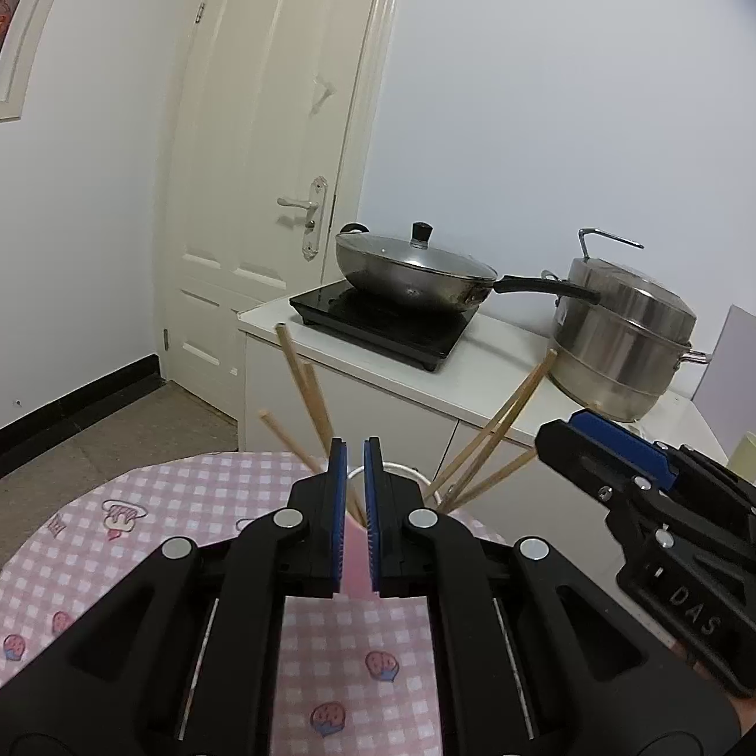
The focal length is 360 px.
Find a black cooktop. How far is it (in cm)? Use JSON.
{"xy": [414, 337], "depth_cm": 54.4}
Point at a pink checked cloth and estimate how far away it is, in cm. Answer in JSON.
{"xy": [353, 660], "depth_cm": 21.1}
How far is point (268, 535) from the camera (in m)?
0.071
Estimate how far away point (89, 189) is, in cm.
97.3
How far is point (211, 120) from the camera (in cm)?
101.6
